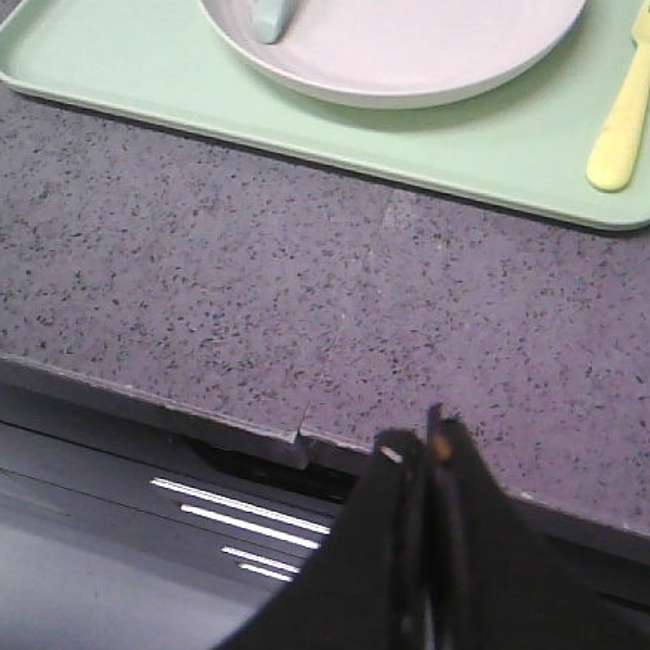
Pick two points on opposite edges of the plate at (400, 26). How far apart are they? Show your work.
Actual size: about 18.9 cm
Edge pixels: (213, 26), (570, 26)
Apparent size = 570 - 213 = 357 px
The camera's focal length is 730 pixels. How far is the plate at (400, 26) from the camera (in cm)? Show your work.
Distance from the camera = focal length * actual size / apparent size = 730 * 18.9 / 357 = 38.6 cm
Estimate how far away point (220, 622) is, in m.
1.077
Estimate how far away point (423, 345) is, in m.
0.322
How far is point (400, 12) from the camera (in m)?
0.430
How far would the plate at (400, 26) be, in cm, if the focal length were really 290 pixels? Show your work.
Distance from the camera = focal length * actual size / apparent size = 290 * 18.9 / 357 = 15.4 cm
